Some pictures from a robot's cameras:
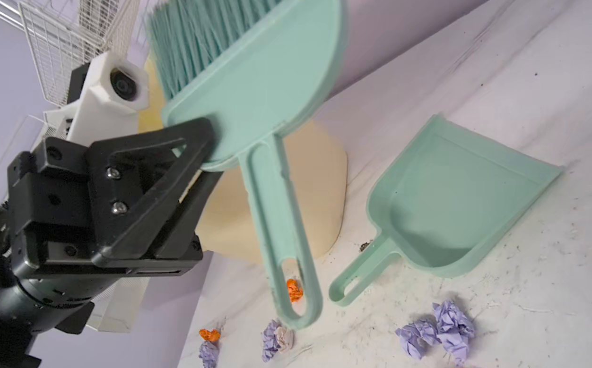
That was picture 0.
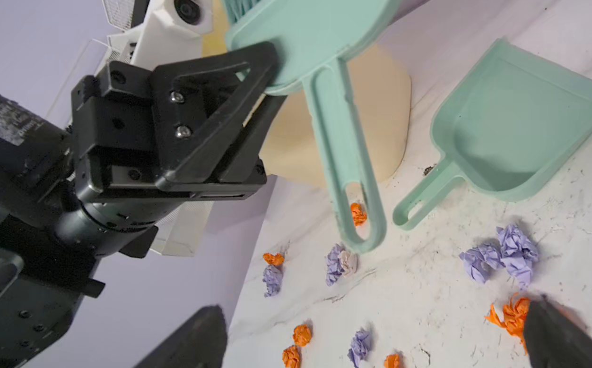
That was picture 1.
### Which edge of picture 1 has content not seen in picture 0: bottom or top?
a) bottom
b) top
a) bottom

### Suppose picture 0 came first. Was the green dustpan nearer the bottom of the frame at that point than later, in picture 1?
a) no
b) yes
b) yes

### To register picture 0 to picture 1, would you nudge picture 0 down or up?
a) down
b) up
b) up

